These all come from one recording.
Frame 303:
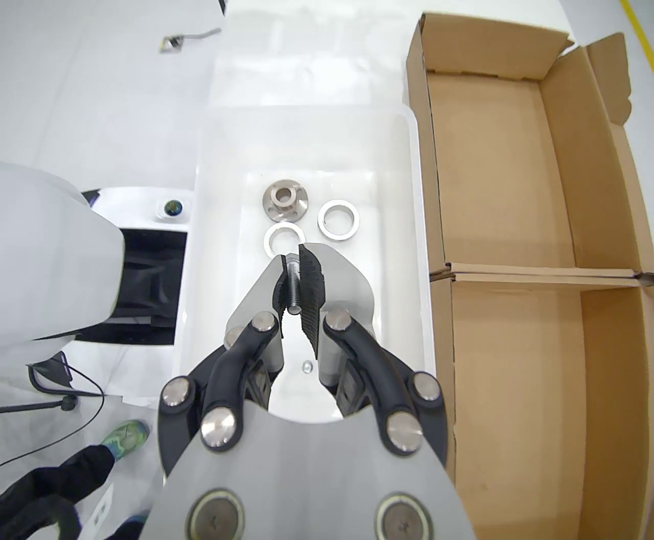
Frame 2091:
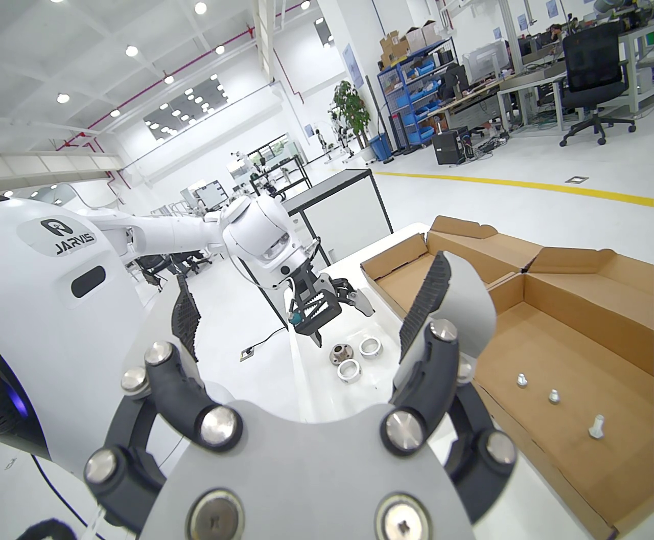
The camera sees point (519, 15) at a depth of three hundred sixteen centimetres.
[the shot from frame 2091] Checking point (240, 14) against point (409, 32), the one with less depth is point (409, 32).
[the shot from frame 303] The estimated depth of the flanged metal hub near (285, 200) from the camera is thirty centimetres.
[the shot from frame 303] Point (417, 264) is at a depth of twenty centimetres.
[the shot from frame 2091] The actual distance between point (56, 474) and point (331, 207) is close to three hundred ten centimetres.
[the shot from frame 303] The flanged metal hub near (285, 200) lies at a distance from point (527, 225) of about thirty-one centimetres.
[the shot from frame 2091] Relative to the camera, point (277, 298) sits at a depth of one hundred thirty-five centimetres.
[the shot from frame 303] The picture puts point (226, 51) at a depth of thirty-six centimetres.
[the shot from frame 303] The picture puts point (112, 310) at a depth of thirty-four centimetres.
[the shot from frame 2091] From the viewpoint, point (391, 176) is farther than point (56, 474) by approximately two hundred sixty centimetres.
